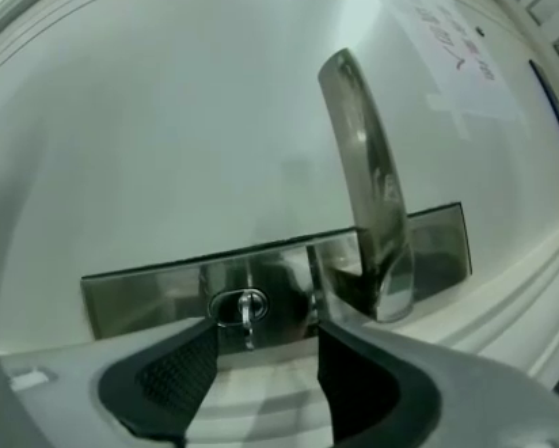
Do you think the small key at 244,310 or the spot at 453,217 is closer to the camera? The small key at 244,310
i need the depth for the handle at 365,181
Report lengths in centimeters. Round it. About 8 cm
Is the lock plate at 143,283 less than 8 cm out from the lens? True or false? False
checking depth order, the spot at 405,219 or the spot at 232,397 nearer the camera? The spot at 405,219
